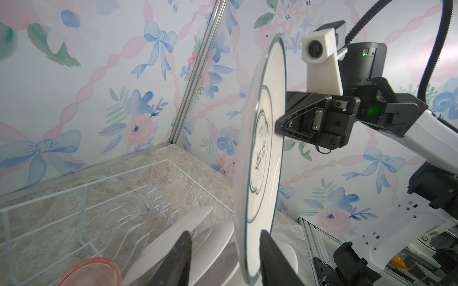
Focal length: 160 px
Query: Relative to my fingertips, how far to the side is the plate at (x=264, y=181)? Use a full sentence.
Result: I need to move sideways to line up with the plate at (x=264, y=181), and the move is 4.7 cm to the right.
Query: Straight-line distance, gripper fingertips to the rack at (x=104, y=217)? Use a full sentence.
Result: From the end effector fingertips to the rack it is 39.1 cm.
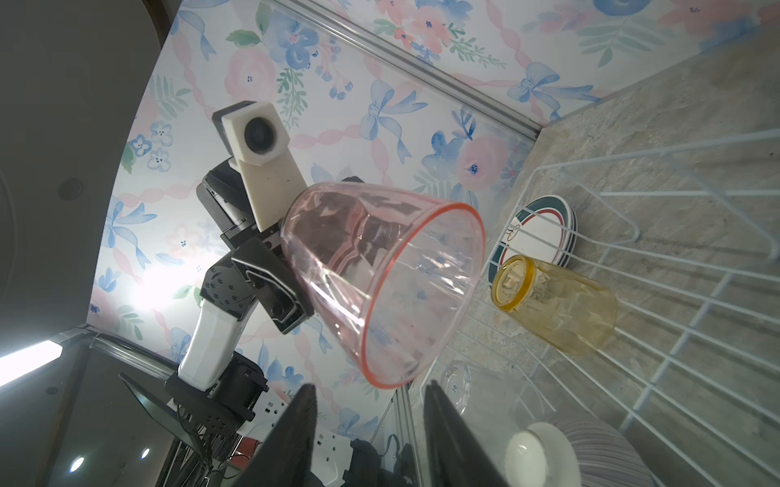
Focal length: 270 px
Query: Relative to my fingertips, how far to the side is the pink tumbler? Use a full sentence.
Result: I need to move sideways to line up with the pink tumbler, and the move is 0.7 cm to the right.
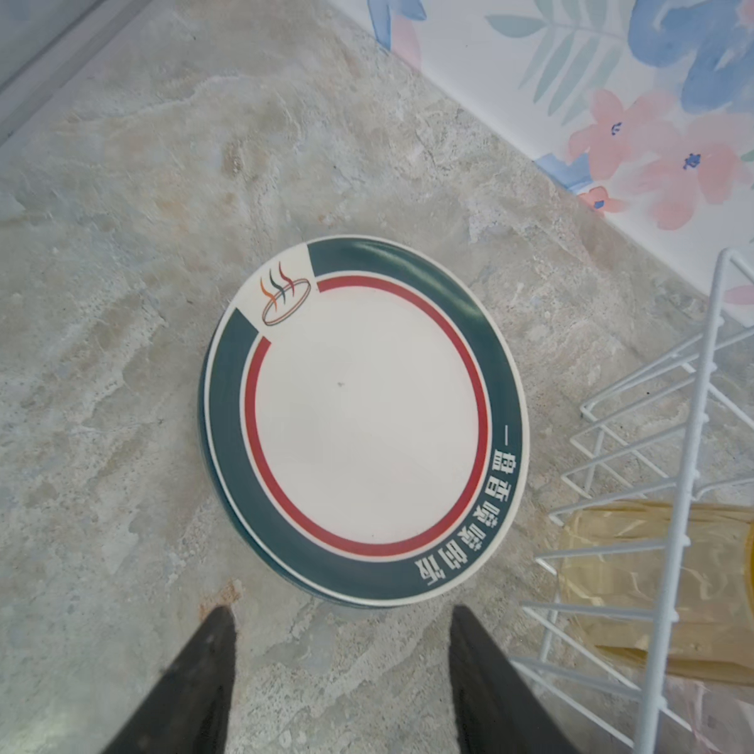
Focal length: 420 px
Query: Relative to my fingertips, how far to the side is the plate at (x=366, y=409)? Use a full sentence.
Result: I need to move sideways to line up with the plate, and the move is 1.6 cm to the right.
